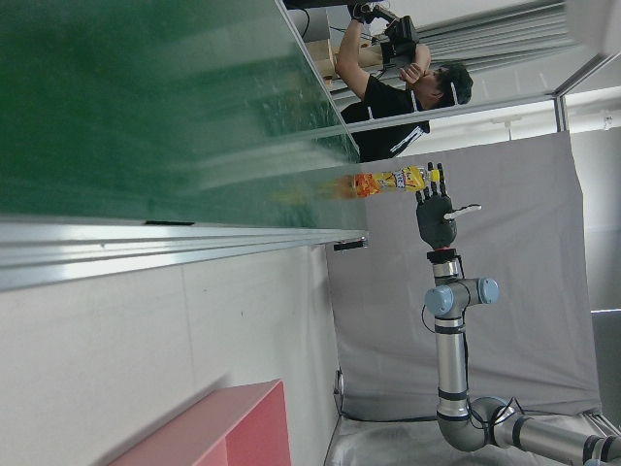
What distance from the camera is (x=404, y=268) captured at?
67.63 inches

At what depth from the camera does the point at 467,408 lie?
1.228 meters

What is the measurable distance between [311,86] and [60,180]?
1.922 feet

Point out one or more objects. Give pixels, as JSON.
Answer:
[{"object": "bottle", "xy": [388, 182]}]

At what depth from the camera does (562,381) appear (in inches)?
63.11

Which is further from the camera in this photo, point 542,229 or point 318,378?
point 542,229

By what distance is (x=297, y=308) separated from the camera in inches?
48.59

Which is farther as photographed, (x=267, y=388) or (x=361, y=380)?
(x=361, y=380)

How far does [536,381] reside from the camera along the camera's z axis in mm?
1621

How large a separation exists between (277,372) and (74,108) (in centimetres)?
90.6

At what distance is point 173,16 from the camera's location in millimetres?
229

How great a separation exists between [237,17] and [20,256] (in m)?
0.271

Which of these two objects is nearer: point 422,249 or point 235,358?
point 235,358

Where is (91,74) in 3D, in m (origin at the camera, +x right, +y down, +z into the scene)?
(-0.079, -0.057, 0.160)

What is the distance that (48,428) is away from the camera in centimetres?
37.2

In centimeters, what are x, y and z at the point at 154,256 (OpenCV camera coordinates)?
(-6.7, 1.0, 19.1)

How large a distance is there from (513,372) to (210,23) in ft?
5.591

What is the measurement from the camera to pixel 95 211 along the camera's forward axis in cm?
15.7
